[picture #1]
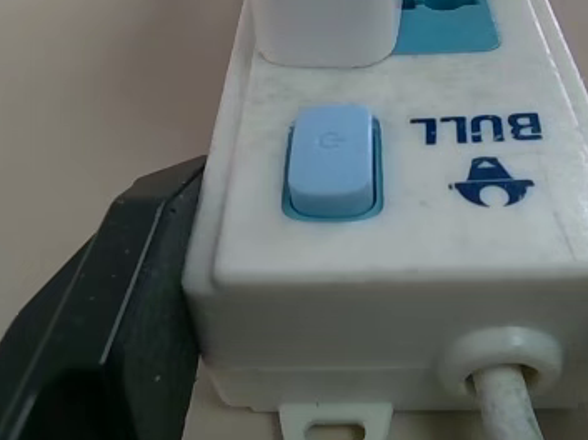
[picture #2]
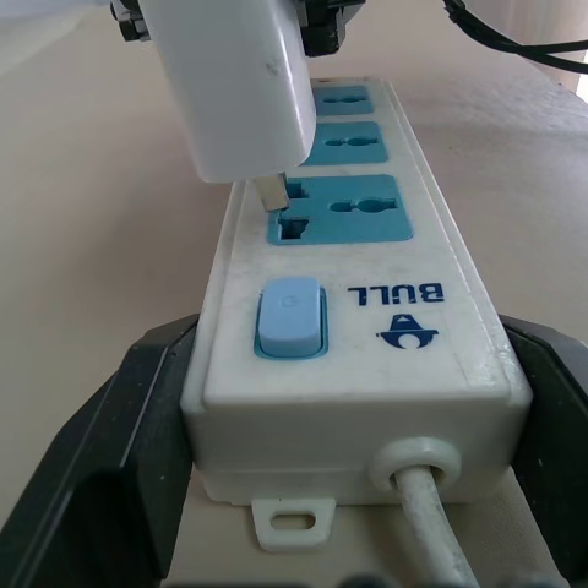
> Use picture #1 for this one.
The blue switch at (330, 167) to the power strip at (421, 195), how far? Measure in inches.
Around 0.5in.
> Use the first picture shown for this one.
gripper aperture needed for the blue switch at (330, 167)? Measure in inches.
My estimate is 0.5in.
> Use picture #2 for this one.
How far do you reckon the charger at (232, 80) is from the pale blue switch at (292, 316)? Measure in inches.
Roughly 1.7in in a straight line.
